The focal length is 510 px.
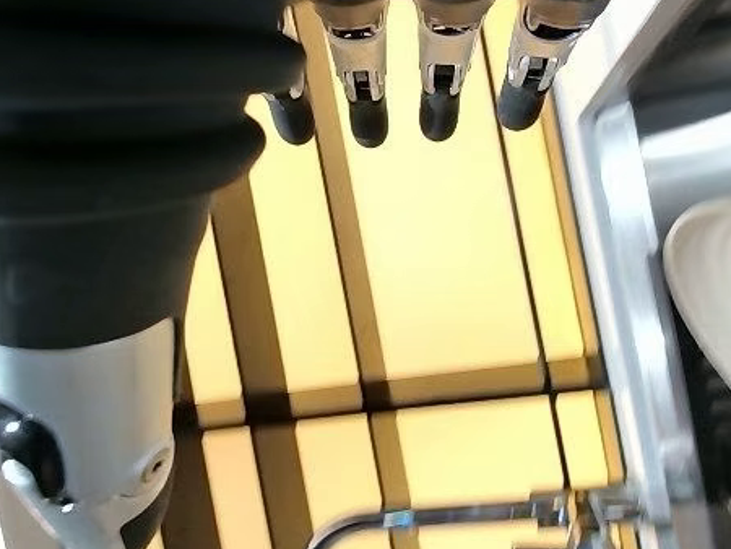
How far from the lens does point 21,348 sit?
61 millimetres

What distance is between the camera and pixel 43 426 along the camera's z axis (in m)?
0.064

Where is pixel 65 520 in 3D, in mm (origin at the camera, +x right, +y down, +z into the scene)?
(-41, 34, 70)

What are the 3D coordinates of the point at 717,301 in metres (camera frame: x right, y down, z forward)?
(0.178, 0.014, 0.260)

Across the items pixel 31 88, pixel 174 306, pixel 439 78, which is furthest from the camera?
pixel 439 78

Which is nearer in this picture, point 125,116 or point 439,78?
point 125,116

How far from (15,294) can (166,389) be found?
2.4cm

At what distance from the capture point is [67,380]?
64mm

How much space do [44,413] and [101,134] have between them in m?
0.036

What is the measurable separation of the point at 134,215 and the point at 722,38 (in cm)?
21.1

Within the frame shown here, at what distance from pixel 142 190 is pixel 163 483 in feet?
0.160

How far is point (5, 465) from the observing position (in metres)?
0.065

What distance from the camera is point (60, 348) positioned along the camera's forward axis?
6.2 cm

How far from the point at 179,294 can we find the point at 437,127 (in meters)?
0.119

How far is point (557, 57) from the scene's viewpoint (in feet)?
0.416

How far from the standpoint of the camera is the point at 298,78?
0.230 feet

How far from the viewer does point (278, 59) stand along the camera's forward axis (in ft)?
0.210

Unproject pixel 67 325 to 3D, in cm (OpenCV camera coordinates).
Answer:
(-3.5, 0.6, 6.1)

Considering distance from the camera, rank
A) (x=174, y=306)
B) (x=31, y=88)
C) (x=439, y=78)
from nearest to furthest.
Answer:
(x=31, y=88) < (x=174, y=306) < (x=439, y=78)

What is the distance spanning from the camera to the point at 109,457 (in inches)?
2.76

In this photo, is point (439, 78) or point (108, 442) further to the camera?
point (439, 78)

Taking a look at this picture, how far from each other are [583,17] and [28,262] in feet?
0.327
